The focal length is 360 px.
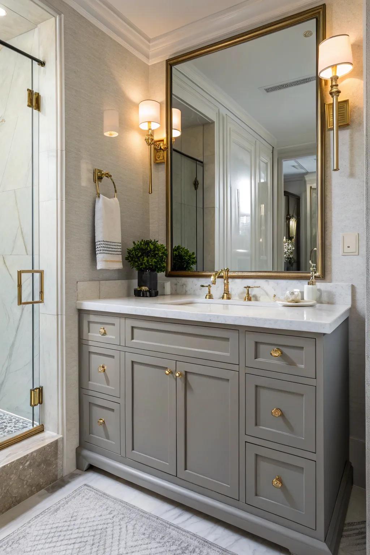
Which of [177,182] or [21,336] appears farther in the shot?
[177,182]

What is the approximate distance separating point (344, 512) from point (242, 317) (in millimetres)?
953

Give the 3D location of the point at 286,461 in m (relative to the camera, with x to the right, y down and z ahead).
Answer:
(0.37, 0.67, 1.30)

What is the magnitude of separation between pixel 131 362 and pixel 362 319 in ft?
3.74

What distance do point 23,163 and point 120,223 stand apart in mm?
604

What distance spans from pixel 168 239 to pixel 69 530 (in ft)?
5.33

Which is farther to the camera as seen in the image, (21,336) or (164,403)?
(21,336)

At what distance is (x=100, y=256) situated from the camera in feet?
6.51

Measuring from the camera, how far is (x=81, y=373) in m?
1.92

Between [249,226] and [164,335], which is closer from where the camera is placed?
[164,335]

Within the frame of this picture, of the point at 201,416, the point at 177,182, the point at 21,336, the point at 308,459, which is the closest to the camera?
the point at 308,459

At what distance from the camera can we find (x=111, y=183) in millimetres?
2172

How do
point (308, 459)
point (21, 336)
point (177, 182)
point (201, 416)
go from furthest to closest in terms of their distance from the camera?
point (177, 182) > point (21, 336) > point (201, 416) > point (308, 459)

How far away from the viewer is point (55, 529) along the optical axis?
1.46m

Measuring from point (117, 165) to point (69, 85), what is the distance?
498 millimetres

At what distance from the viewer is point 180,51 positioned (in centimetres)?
232

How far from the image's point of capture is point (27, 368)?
1.94 m

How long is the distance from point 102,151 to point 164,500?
186cm

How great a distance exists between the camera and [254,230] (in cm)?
203

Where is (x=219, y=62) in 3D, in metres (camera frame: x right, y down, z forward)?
(0.20, -1.29, 2.14)

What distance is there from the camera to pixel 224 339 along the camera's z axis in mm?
1439

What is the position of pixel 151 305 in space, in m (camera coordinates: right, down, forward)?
(-0.16, 0.13, 1.71)

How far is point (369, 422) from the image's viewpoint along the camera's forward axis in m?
1.16
